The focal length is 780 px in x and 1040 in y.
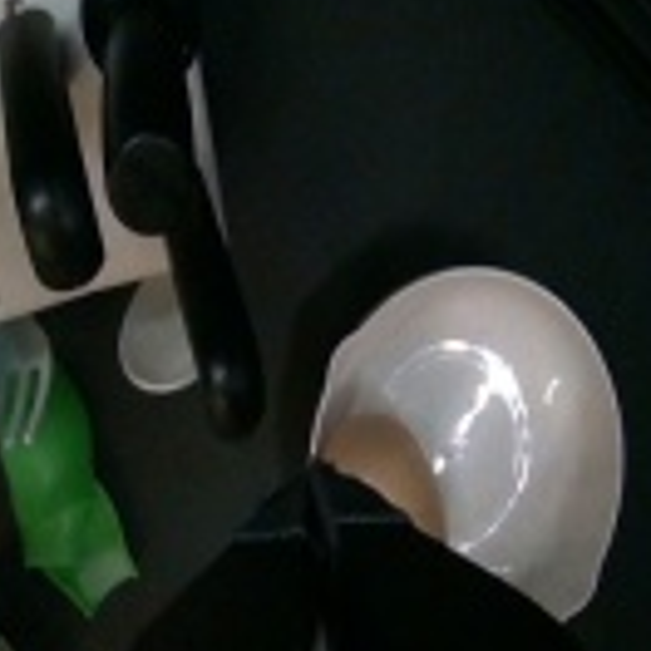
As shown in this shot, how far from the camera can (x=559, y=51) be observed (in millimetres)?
301

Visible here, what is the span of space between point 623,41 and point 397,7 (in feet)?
0.273

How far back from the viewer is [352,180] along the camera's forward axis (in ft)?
0.969

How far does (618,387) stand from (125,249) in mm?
213

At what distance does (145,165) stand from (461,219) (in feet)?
0.647

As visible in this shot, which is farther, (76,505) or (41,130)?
(76,505)

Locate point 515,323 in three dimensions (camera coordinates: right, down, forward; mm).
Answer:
(67, 0, 282)

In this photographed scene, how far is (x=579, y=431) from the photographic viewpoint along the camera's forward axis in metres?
0.287

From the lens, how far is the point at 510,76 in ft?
0.982

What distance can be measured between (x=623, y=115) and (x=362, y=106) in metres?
0.100

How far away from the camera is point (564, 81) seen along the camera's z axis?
30.2cm

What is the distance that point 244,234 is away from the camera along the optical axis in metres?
0.292

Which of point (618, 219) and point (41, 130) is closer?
point (41, 130)

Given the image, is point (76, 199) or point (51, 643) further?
point (51, 643)

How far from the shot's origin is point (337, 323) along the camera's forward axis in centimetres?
29.8

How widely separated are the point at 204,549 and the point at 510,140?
0.542 feet

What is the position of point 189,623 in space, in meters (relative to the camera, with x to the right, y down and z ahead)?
(-0.016, 0.026, 0.087)

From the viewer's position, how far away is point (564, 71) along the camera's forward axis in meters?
0.301

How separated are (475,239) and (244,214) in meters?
0.088

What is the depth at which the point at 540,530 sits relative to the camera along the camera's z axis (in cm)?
29.4

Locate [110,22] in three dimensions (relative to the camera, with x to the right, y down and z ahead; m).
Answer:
(-0.041, -0.043, 0.148)
